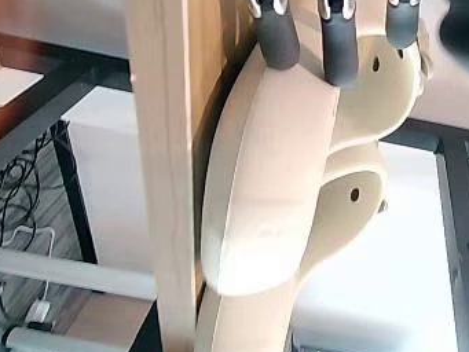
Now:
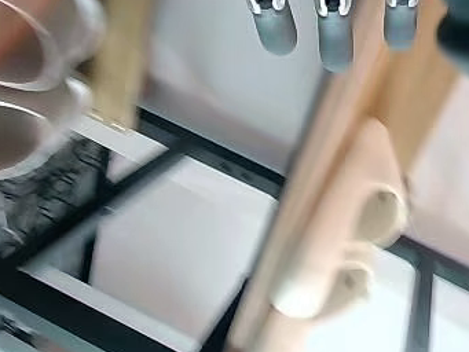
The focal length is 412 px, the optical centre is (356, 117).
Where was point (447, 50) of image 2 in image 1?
on the gripper
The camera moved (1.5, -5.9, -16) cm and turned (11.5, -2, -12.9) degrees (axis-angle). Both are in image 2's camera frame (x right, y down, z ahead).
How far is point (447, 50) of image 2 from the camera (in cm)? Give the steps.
Match in image 1: it moves with the camera, so can't triangulate
Depth ≈ 6.9 cm
